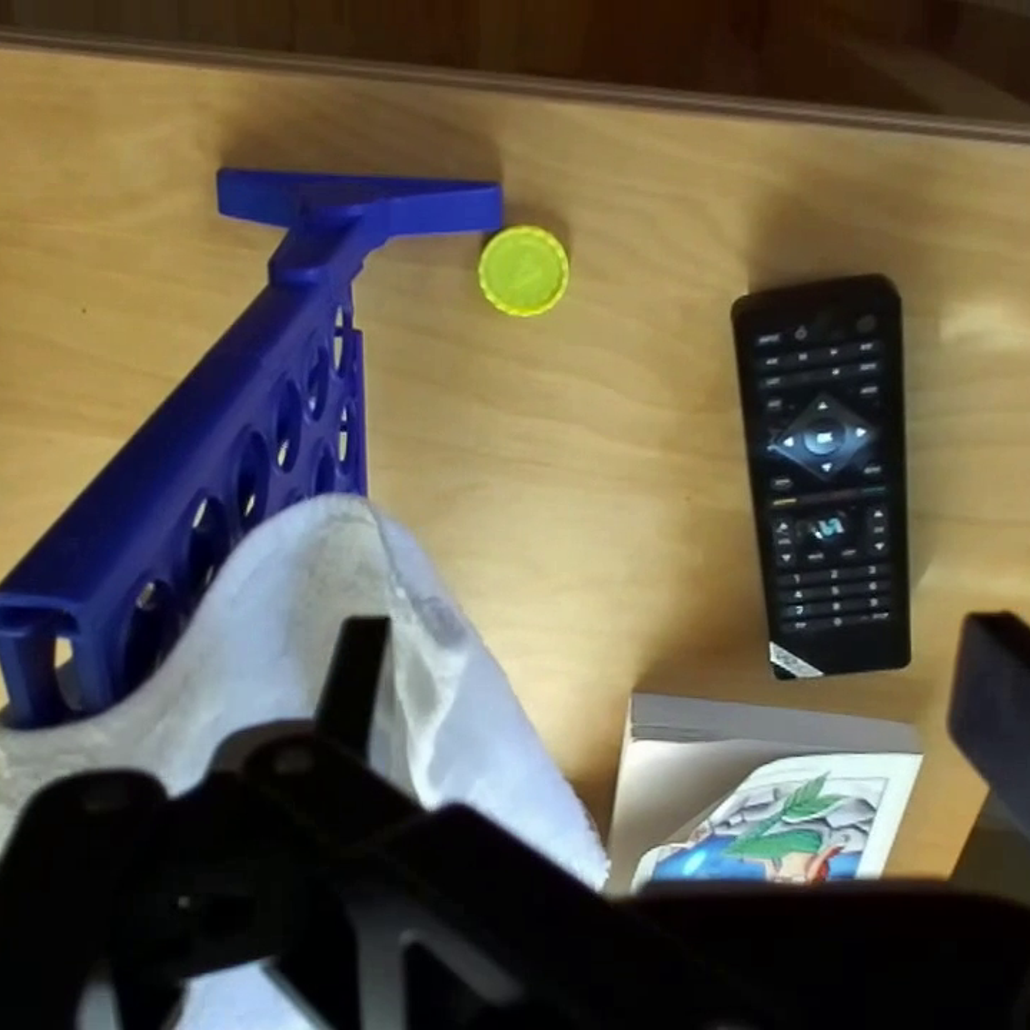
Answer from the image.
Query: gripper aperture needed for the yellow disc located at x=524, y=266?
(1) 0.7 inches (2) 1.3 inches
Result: 2
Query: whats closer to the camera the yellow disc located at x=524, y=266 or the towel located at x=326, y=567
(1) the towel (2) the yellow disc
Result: 1
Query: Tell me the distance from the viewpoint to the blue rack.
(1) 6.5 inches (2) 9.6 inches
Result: 2
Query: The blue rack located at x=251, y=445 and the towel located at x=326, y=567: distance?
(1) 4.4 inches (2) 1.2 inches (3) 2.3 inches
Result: 3
